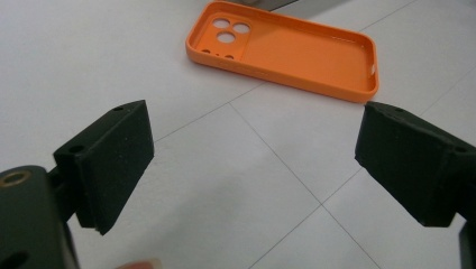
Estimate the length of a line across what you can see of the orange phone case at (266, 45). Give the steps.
Real size ≈ 15.6 cm
Opposite edges: (192, 27), (377, 73)
Apparent size = sqrt((377 - 192)^2 + (73 - 27)^2) = 191 px
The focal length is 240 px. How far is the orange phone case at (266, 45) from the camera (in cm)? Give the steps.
Depth = focal length * real size / apparent size = 240 * 15.6 / 191 = 19.6 cm
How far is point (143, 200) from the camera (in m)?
0.137
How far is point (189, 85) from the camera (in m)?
0.185
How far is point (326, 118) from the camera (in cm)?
17.8
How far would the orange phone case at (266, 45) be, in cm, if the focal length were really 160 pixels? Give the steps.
Depth = focal length * real size / apparent size = 160 * 15.6 / 191 = 13.1 cm
